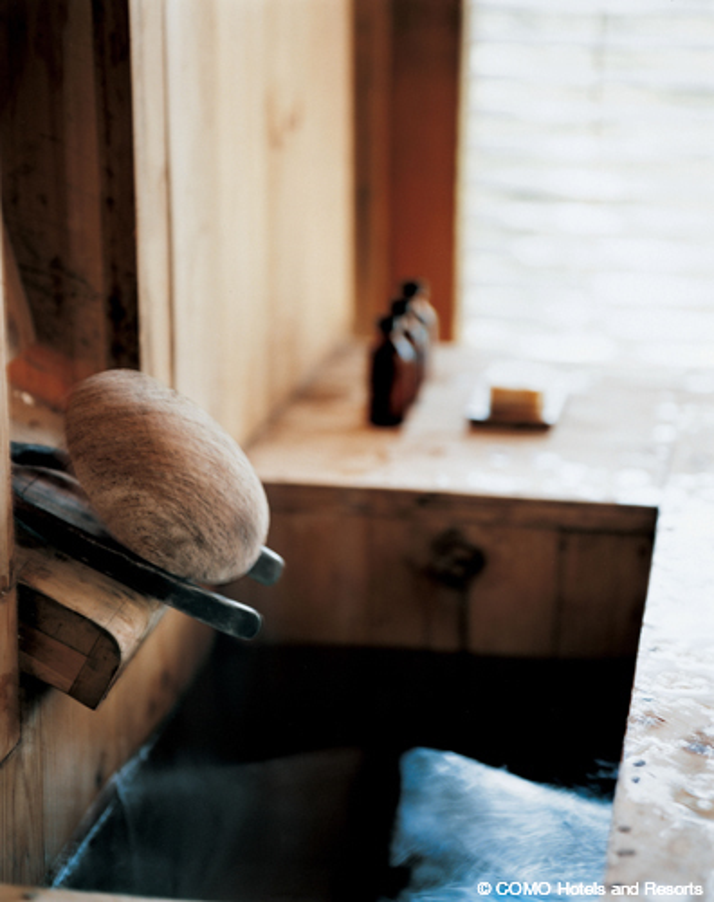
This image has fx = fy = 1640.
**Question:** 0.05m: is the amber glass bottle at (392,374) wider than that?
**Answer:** Yes.

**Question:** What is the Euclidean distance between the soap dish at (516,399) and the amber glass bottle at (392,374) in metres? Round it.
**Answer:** 0.2m.

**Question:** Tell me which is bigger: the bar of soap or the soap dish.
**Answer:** The soap dish.

